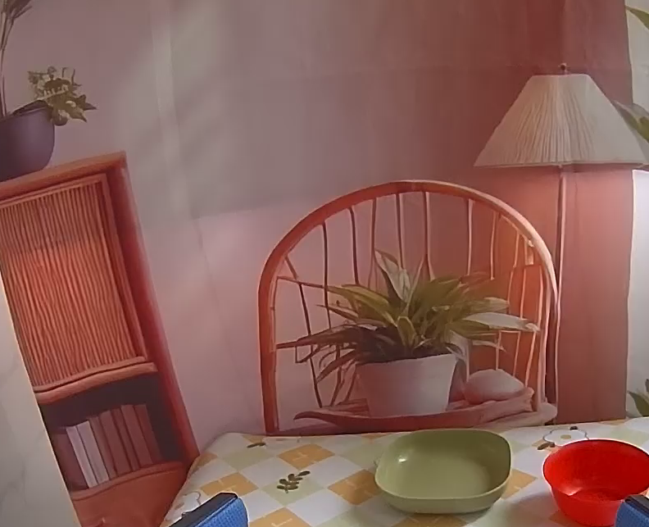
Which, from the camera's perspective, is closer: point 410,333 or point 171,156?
point 171,156

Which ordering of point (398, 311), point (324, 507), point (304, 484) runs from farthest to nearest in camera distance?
point (398, 311)
point (304, 484)
point (324, 507)

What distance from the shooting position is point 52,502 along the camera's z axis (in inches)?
48.15

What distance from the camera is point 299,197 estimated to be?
78.2 centimetres

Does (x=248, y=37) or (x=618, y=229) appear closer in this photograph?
(x=248, y=37)

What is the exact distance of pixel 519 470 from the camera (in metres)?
0.655

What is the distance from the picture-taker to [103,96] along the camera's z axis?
73.7 centimetres

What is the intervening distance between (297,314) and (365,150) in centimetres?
23.8

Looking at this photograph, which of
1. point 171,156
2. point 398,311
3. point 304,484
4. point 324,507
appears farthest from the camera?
point 398,311

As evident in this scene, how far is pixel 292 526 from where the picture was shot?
619 millimetres

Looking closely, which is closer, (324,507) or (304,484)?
(324,507)

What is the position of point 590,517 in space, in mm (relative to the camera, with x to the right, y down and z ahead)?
(254, 244, 516)

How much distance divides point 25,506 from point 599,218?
1.314 metres

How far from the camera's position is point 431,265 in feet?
2.680

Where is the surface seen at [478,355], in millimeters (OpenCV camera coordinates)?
(223, 132, 861)

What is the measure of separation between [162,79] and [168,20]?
0.256 feet

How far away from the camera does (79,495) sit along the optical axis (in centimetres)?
84.9

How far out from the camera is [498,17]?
2.390ft

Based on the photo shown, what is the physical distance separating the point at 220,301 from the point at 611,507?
551mm

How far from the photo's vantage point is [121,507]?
34.32 inches

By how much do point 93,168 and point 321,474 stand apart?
48.6 cm

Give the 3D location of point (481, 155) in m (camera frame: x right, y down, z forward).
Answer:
(0.199, -0.144, 0.771)

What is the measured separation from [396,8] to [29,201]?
0.532 meters
